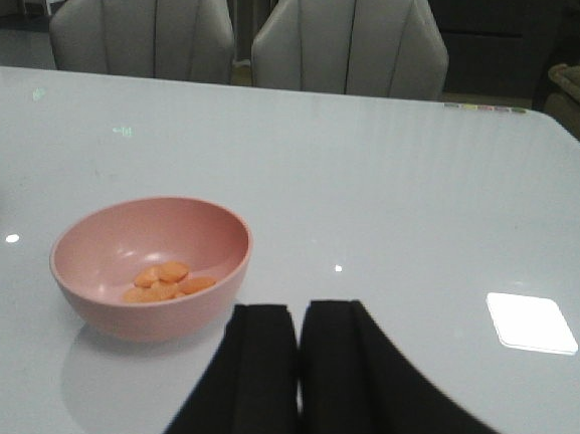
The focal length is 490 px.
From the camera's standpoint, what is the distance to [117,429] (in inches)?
11.25

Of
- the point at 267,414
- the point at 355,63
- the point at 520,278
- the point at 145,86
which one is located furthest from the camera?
the point at 355,63

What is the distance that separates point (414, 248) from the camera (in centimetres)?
46.5

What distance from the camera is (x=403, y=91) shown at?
4.062 ft

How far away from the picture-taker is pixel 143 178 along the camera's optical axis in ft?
1.839

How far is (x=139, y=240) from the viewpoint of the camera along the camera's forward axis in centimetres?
39.3

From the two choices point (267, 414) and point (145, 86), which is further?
point (145, 86)

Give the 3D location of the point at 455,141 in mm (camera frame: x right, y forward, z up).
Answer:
(238, 714, 109)

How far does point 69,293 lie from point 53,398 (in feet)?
0.207

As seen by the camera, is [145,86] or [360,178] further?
[145,86]

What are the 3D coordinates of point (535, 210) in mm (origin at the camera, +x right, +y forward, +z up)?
(267, 544, 7)

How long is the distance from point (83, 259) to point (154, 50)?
1150 mm

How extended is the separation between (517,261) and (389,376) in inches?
16.32

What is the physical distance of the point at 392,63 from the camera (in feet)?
4.101

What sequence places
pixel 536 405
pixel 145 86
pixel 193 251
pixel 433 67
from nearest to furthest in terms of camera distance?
pixel 536 405
pixel 193 251
pixel 145 86
pixel 433 67

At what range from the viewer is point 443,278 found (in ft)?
1.402

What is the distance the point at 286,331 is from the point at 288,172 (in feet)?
1.627

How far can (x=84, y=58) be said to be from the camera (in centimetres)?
131.1

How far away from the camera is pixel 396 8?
4.027 feet

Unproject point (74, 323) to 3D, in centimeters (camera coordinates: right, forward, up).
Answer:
(-15.3, 35.5, -7.6)

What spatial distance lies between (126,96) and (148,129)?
15.7cm

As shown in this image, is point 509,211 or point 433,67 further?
point 433,67

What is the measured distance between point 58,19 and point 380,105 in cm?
91.0
